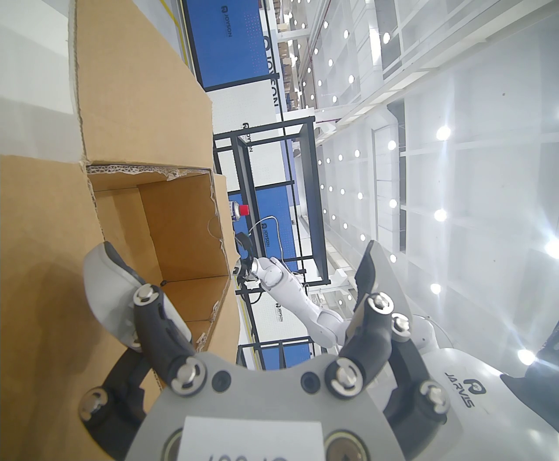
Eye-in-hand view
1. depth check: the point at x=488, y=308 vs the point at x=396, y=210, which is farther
point at x=396, y=210
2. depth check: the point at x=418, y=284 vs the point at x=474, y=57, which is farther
point at x=418, y=284
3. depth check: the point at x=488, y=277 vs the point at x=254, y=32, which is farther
point at x=488, y=277
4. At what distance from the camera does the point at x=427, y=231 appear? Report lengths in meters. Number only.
4.46
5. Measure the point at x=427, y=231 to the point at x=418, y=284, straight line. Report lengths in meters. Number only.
1.32
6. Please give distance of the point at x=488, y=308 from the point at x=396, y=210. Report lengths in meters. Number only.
2.65
